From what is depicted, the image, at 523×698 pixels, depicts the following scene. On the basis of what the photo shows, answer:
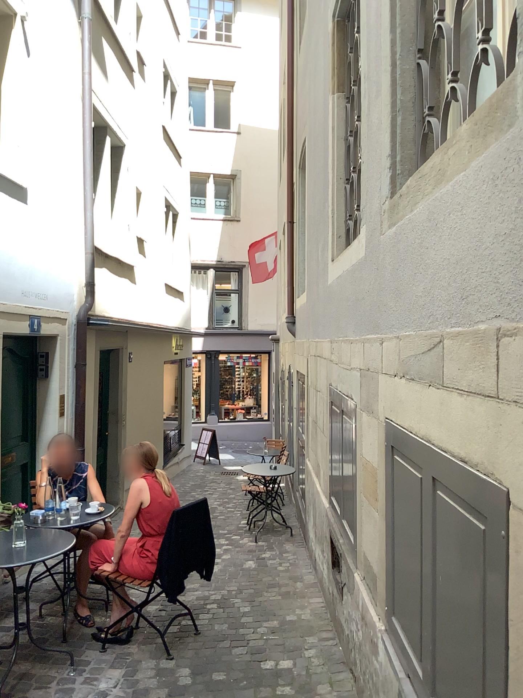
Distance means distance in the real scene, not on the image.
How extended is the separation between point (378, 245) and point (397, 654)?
163cm

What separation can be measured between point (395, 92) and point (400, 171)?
0.36 m

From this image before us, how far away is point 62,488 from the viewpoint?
4195 mm

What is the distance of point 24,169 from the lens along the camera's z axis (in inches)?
196

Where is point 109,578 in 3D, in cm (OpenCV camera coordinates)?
(-98, 148, 373)

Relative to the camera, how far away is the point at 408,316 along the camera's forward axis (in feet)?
6.82

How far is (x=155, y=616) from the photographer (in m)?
3.91

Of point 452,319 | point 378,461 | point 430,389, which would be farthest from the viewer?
point 378,461

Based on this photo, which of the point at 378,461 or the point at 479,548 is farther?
the point at 378,461

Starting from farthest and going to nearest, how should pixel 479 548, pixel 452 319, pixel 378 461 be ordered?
pixel 378 461, pixel 452 319, pixel 479 548

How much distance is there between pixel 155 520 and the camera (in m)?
3.62

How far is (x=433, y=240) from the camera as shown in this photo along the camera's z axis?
5.86 feet

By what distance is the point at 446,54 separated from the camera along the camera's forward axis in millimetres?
2012

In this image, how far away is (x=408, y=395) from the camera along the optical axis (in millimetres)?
2043

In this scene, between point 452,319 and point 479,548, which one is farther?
point 452,319

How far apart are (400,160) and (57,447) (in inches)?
122

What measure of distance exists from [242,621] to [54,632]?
120 centimetres

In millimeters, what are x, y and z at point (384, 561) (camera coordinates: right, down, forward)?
(489, 864, 2346)

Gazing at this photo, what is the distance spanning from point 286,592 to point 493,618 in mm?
3316

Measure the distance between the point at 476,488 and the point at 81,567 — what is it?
147 inches

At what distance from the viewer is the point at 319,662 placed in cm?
325

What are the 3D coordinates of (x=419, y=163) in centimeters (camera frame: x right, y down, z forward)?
(61, -72, 228)
